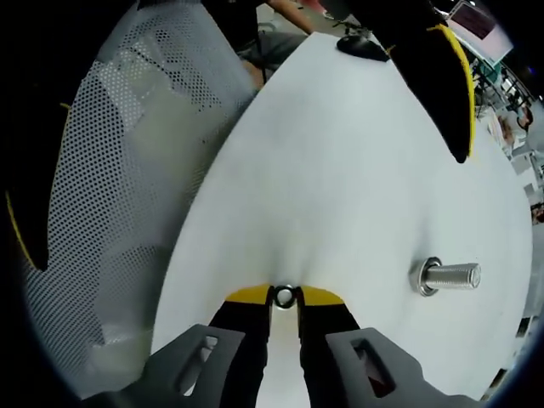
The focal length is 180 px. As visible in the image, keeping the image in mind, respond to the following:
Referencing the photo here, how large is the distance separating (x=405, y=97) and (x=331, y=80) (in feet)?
0.41

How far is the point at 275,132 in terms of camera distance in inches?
6.32

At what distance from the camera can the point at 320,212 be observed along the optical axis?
13.8cm

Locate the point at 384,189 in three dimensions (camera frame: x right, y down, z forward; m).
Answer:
(0.096, -0.017, 0.143)

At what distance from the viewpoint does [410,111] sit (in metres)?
0.17

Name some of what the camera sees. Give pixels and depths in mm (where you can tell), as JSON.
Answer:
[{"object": "bolt", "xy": [448, 274]}, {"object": "counter", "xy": [340, 170], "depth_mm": 148}, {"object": "washer", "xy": [286, 297], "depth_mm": 118}, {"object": "flat collar", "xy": [422, 276], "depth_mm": 106}]

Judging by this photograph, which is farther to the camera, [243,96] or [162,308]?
[243,96]

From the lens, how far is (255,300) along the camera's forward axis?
0.08 metres

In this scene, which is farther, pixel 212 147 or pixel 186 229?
pixel 212 147

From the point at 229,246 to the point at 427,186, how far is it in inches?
7.97

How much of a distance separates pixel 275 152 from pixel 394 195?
11.6 centimetres

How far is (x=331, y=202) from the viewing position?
140 mm

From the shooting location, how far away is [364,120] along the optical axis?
16.6 centimetres

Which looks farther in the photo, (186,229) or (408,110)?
(408,110)

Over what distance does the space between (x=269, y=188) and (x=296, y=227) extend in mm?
38

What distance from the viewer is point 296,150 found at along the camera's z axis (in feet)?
0.51

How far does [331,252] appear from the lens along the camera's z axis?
0.422ft

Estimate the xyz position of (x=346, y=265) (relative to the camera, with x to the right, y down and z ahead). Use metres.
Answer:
(0.052, 0.044, 0.126)
